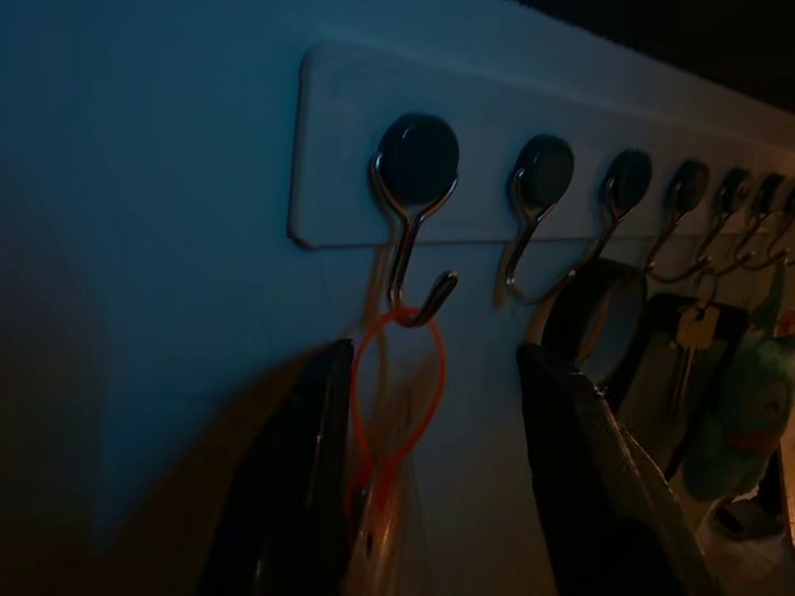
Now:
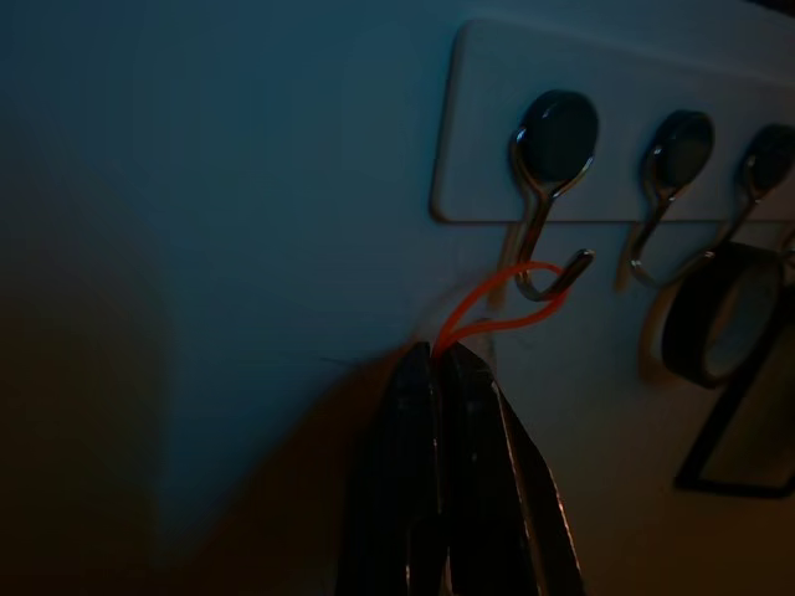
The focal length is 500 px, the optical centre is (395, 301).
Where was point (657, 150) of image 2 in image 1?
[521, 173]
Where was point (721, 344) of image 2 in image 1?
[594, 355]
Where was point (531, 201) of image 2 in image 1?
[396, 225]
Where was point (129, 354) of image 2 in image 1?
out of view
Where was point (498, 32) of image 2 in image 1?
[349, 55]
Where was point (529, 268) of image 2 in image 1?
[401, 293]
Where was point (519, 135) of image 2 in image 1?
[378, 159]
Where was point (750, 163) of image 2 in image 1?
[611, 184]
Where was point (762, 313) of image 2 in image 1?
[630, 323]
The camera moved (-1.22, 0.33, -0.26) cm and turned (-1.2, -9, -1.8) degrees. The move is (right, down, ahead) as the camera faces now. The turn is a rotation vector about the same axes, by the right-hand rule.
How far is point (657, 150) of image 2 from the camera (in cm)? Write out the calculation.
In image 1: (521, 173)
Lens distortion: small
Corrected for the turn = (521, 173) rotated by (1.2, 9, 1.8) degrees = (614, 160)
Disparity in x = 614 − 657 = -43 px
Pixels from centre = 614 − 395 = 219 px
Depth = (focal length × move right − pixels from centre × move ahead) / disparity = (500 × (-1.22) − 219 × (-0.26)) / (-43) = (-610 − (-56.94)) / (-43) = -553.06 / (-43) = 12.9 cm
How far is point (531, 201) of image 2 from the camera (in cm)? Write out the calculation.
In image 1: (396, 225)
Lens distortion: small
Corrected for the turn = (396, 225) rotated by (1.2, 9, 1.8) degrees = (478, 214)
Disparity in x = 478 − 531 = -53 px
Pixels from centre = 478 − 395 = 83 px
Depth = (focal length × move right − pixels from centre × move ahead) / disparity = (500 × (-1.22) − 83 × (-0.26)) / (-53) = (-610 − (-21.58)) / (-53) = -588.42 / (-53) = 11.1 cm
